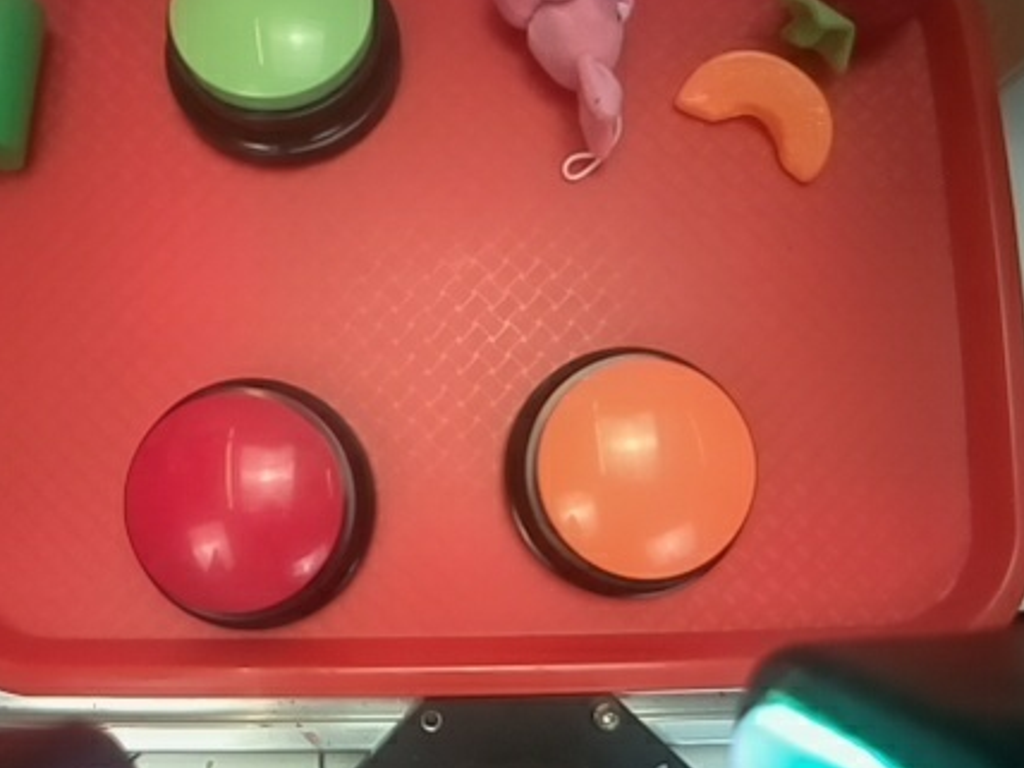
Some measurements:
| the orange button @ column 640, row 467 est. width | 0.070 m |
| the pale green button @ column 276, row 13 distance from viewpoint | 0.257 m |
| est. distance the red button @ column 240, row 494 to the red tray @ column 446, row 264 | 0.112 m |
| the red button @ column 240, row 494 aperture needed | 0.073 m |
